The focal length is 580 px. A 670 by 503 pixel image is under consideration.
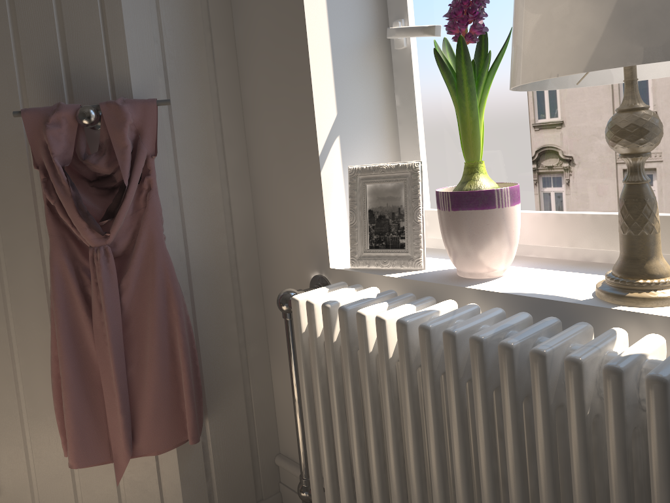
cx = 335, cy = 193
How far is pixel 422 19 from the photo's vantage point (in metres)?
1.34

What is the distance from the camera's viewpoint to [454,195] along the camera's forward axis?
1049 mm

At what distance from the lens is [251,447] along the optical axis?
1510mm

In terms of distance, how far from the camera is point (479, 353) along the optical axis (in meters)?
0.81

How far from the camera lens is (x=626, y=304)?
832 millimetres

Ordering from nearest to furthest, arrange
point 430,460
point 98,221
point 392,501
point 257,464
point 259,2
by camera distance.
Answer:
point 430,460 → point 392,501 → point 98,221 → point 259,2 → point 257,464

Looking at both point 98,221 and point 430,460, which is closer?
point 430,460

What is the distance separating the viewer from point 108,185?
51.6 inches

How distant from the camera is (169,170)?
1358 millimetres

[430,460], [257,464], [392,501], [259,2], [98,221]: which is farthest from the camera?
[257,464]

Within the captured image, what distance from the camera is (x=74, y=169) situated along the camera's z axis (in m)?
1.31

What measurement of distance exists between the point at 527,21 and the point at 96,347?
1.11 metres

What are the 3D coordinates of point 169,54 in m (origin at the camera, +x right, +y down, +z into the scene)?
(-0.39, -0.33, 1.36)

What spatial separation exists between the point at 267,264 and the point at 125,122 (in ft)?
1.64

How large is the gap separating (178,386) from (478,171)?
84 cm

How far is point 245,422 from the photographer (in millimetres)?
1491

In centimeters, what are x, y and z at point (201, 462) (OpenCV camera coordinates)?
(-33, 66, 141)

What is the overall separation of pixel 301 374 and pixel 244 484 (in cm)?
54

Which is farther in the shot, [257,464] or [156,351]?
[257,464]

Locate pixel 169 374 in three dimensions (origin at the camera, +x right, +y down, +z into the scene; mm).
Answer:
(-381, 419, 1332)

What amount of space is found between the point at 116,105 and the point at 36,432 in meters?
0.81

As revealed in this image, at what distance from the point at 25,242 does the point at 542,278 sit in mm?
1140

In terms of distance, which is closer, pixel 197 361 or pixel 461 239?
pixel 461 239
